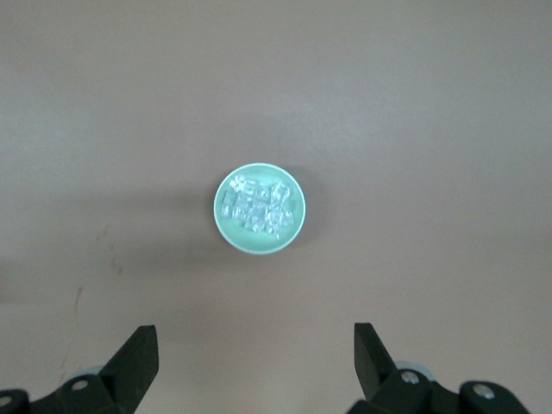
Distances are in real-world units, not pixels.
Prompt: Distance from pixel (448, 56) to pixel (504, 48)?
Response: 0.085m

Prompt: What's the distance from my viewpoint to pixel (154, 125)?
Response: 0.518m

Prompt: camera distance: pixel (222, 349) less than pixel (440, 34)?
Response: No

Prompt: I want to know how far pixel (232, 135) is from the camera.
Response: 0.522m

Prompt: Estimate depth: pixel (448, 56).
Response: 0.504m

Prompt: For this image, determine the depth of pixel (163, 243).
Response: 0.549m

